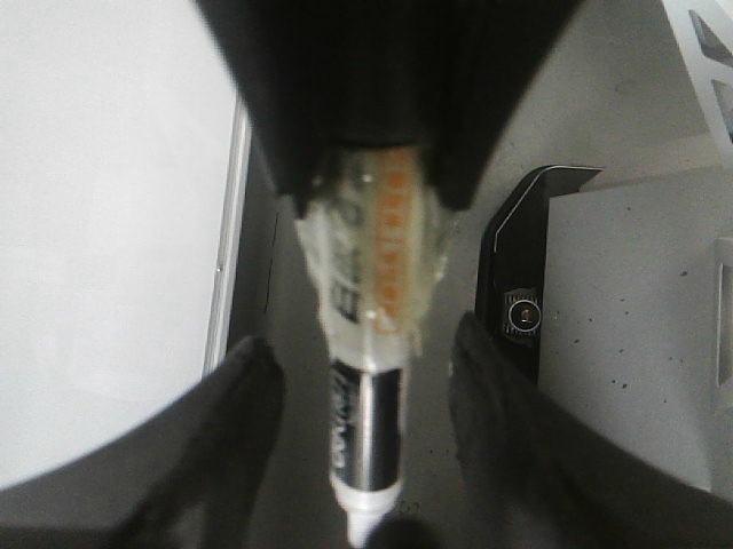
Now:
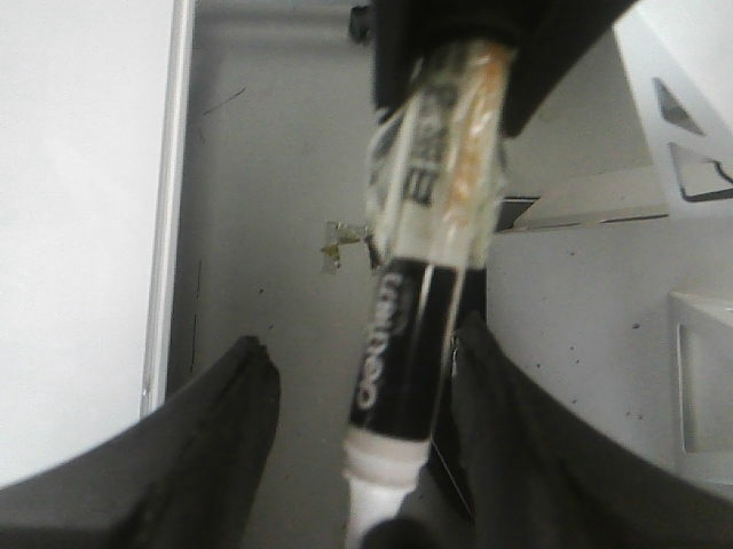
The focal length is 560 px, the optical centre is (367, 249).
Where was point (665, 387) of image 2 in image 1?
[707, 329]
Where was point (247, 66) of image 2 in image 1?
hidden
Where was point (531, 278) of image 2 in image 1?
[589, 236]
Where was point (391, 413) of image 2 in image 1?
moved
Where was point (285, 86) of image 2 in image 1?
hidden
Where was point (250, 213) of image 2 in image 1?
hidden
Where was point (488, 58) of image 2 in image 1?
moved
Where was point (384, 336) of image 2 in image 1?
moved
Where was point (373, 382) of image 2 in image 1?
moved
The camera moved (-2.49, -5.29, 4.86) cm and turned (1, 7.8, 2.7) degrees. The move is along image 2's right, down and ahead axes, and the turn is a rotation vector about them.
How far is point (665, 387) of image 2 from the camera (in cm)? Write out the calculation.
In image 1: (707, 329)
Lens distortion: small
Corrected for the turn = (707, 329) rotated by (-1, -7.8, -2.7) degrees = (614, 320)
Shift in y = 320 - 387 = -67 px
Pixels from centre = 320 - 249 = 71 px
Depth = (focal length × move down - pixels from centre × move ahead) / shift = (560 × (-5.29) - 71 × 4.86) / (-67) = (-2962.4 - 345.06) / (-67) = -3307.46 / (-67) = 49.4 cm
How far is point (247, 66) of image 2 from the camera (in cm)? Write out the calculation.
In image 1: hidden, so can't triangulate
Depth ≈ 109.7 cm
